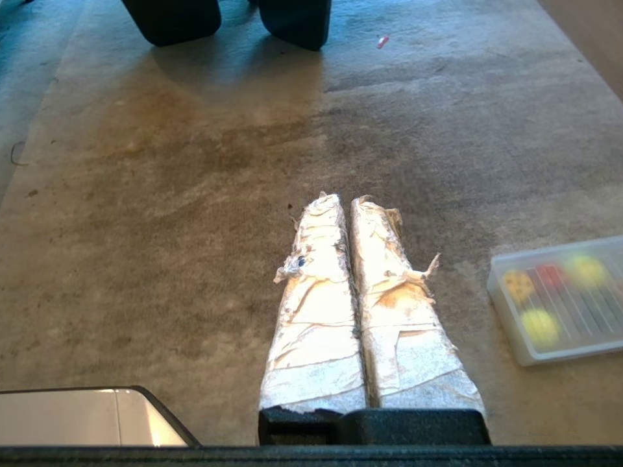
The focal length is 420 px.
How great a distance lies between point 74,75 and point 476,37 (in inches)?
47.53

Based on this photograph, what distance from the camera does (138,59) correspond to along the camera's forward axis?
1269 millimetres

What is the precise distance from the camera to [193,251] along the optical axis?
33.81 inches

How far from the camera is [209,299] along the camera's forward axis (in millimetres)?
795

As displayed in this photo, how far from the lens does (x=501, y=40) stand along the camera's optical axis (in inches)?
47.22

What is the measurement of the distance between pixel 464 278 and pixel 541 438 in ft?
0.93

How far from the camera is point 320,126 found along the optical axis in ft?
3.43

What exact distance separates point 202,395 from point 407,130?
74.3 cm

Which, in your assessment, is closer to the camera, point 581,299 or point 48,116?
point 581,299

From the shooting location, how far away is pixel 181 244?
2.859ft

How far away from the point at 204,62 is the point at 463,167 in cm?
81.1

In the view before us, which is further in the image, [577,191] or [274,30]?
[274,30]

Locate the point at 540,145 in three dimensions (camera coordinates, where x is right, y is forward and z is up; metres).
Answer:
(0.531, 0.958, 0.204)

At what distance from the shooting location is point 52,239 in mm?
901

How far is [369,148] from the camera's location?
3.246 feet

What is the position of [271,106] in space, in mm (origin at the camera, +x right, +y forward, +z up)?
(-106, 1099, 337)

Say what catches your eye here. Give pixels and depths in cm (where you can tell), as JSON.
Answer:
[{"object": "yellow die", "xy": [519, 285], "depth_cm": 71.1}, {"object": "clear box", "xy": [607, 346]}, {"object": "red die", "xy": [551, 275], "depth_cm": 71.5}]

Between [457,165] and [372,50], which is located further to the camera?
[372,50]
